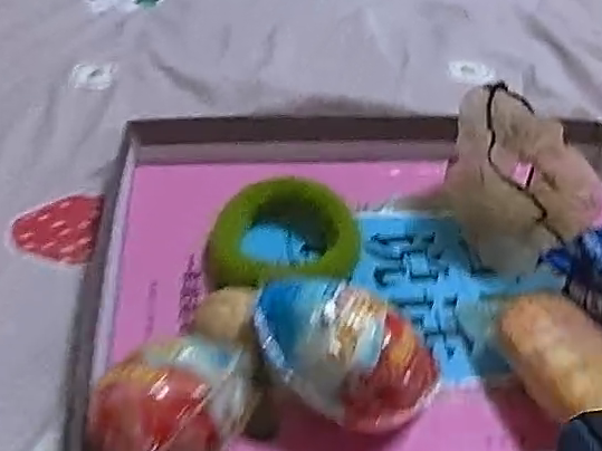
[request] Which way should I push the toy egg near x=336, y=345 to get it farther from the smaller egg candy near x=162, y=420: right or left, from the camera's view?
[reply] Right.
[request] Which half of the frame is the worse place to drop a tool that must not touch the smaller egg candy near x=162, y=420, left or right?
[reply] Left.
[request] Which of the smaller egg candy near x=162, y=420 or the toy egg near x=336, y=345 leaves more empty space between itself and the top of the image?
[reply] The smaller egg candy.
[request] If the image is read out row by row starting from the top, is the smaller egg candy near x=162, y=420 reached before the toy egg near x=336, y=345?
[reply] No.
